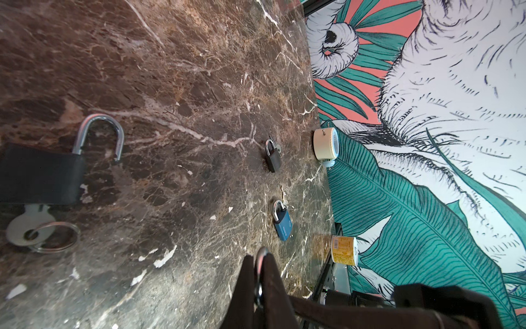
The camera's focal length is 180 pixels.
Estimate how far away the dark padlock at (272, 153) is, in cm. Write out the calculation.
True size ≈ 5.4 cm
Edges: (269, 138), (276, 171)
Apparent size = √((276 - 269)² + (171 - 138)²) = 34 px
Depth = focal length · true size / apparent size = 180 · 5.4 / 34 = 28.6 cm
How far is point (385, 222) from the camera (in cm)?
60.7
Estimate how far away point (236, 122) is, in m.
0.255
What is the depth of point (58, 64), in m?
0.116
